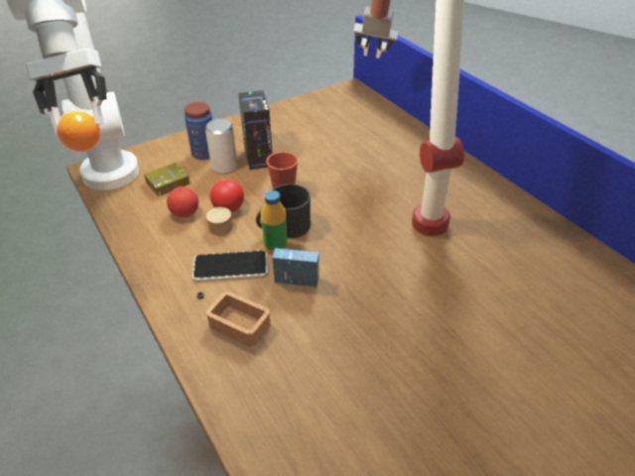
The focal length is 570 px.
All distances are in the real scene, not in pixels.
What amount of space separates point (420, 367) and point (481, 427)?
142 mm

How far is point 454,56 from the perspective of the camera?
1023 mm

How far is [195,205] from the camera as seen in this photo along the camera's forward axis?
1.275 metres

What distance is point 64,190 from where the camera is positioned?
2.525 meters

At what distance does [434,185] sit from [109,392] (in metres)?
1.208

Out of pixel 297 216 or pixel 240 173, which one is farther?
pixel 240 173

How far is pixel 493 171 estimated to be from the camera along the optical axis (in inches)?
56.15

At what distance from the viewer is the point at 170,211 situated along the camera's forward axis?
1278 mm

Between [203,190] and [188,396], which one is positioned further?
[203,190]

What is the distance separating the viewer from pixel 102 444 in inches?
64.00

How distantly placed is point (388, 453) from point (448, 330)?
27.4cm

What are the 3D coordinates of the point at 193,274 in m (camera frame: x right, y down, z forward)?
(-0.251, 0.073, 1.152)

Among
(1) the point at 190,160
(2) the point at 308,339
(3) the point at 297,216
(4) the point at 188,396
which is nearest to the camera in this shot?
(4) the point at 188,396

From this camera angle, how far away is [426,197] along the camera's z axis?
1205mm

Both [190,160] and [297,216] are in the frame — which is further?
[190,160]

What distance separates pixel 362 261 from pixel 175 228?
427mm

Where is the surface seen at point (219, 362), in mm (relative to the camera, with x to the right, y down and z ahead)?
(-172, 219, 1001)

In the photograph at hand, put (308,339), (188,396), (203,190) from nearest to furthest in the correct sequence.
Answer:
(188,396) → (308,339) → (203,190)

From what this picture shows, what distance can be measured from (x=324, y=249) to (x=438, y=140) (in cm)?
32.6

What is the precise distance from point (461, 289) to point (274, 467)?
507 mm

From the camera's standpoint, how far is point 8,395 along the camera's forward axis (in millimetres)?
1749

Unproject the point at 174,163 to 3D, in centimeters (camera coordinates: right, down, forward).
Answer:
(-35.7, -18.7, 141.6)

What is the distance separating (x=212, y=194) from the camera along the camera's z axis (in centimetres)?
127.2
